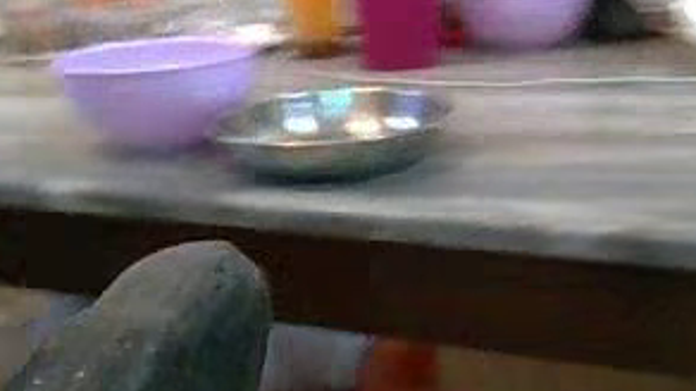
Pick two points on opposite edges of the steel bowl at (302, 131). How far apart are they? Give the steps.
True size ≈ 15.1 cm
Opposite edges: (220, 131), (439, 131)
Apparent size = 439 - 220 = 219 px
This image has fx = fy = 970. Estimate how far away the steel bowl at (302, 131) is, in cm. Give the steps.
Distance from the camera = focal length * true size / apparent size = 970 * 15.1 / 219 = 66.9 cm
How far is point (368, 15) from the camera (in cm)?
92.0
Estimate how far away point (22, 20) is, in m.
1.04
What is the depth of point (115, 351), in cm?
7.2
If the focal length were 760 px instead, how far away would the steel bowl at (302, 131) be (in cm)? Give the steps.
Distance from the camera = focal length * true size / apparent size = 760 * 15.1 / 219 = 52.4 cm
